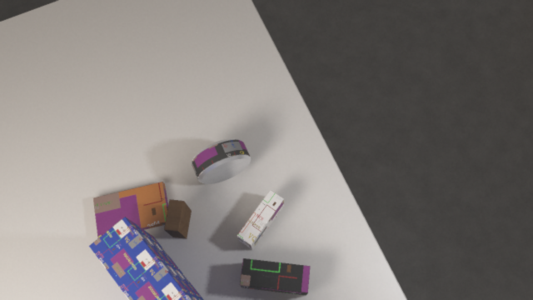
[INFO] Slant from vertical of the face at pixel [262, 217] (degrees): 90°
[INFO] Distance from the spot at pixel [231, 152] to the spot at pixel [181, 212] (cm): 10.8 centimetres
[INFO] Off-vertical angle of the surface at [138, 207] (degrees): 90°
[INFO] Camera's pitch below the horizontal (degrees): 70°
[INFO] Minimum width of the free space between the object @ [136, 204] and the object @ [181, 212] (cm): 0.6 centimetres
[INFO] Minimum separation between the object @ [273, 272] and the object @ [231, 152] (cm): 12.8 centimetres
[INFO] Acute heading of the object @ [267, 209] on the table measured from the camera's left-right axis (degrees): 55°
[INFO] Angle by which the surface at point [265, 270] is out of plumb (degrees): 90°
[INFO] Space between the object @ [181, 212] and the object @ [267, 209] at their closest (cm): 7.9 centimetres
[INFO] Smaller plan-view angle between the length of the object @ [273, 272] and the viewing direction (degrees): 79°
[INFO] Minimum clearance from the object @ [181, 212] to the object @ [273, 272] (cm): 9.6 centimetres
